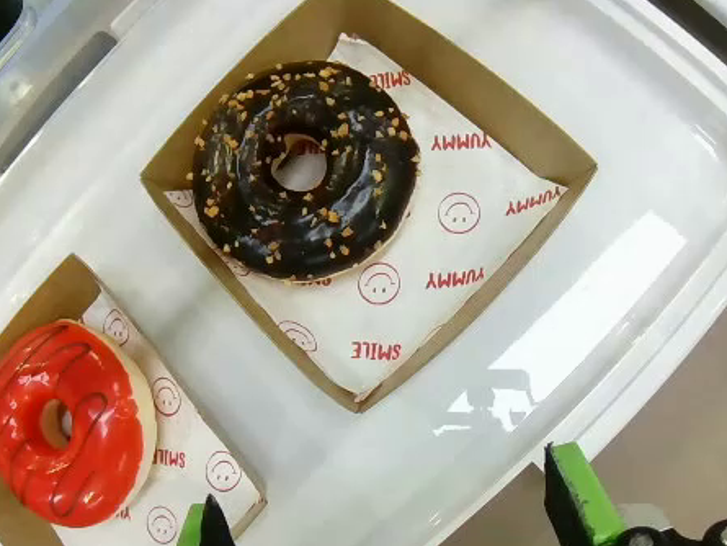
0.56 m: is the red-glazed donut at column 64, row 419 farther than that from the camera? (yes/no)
no
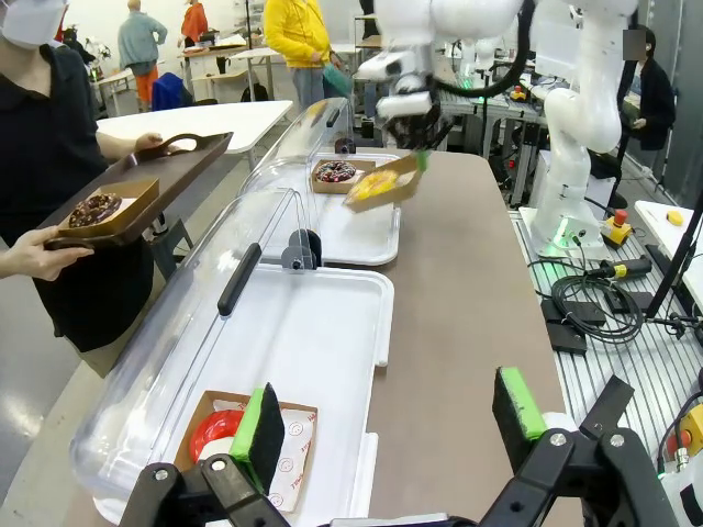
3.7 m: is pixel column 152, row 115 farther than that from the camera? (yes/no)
no
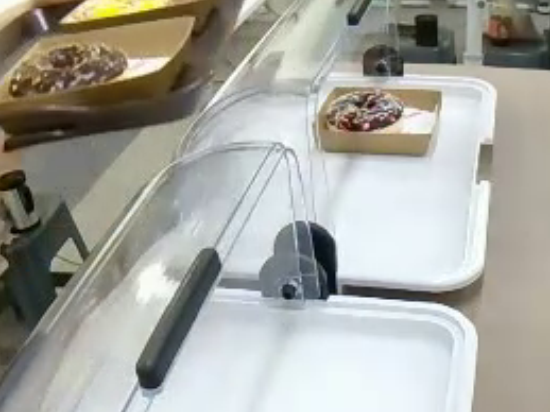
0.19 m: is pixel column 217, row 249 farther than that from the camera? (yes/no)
yes
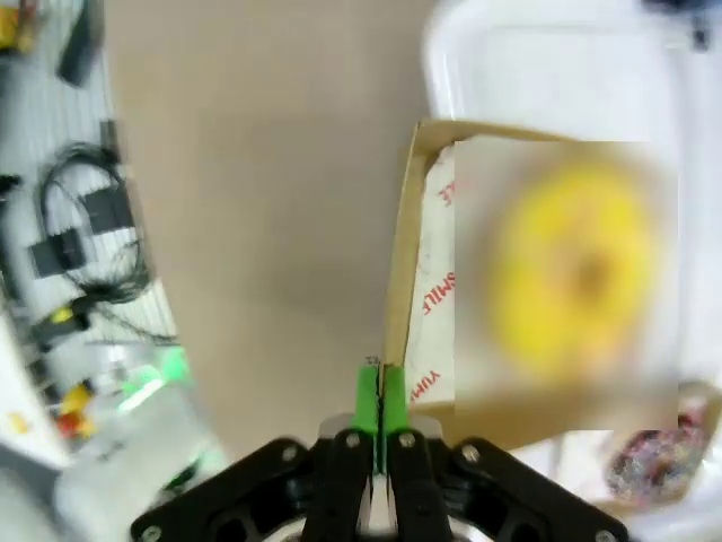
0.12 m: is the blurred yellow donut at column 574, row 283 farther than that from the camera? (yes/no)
yes
